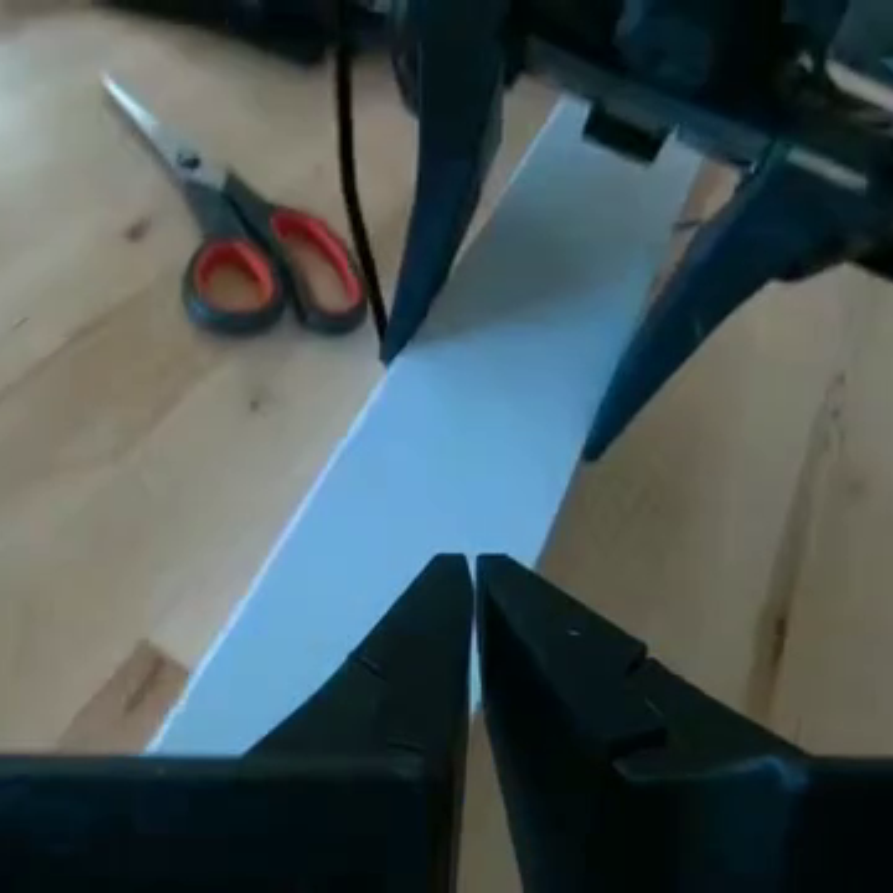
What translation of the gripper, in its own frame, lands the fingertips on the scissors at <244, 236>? left: 7.2 centimeters, up: 2.7 centimeters, forward: 24.2 centimeters
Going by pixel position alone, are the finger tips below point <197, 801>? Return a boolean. false
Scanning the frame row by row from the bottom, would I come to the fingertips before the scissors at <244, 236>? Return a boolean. true
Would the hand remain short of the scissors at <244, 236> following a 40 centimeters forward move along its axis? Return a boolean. false
